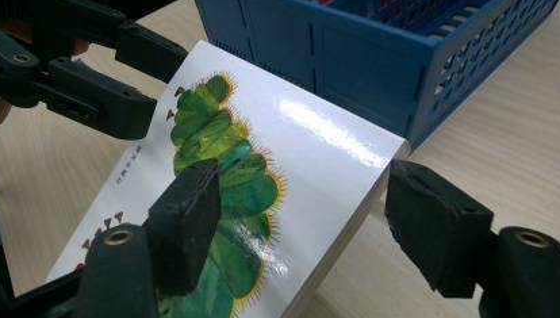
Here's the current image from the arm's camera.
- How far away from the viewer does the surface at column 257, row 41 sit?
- approx. 26.0 centimetres
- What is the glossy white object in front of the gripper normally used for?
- It is normally used for reading.
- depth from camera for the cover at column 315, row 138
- approx. 10.0 centimetres
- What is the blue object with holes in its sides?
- A plastic basket
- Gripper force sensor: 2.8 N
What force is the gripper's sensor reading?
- The gripper's force sensor reads 2.8 N.
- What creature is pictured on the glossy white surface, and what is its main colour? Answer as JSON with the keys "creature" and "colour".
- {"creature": "caterpillar", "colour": "green"}
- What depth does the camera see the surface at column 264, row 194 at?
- approx. 10.2 centimetres
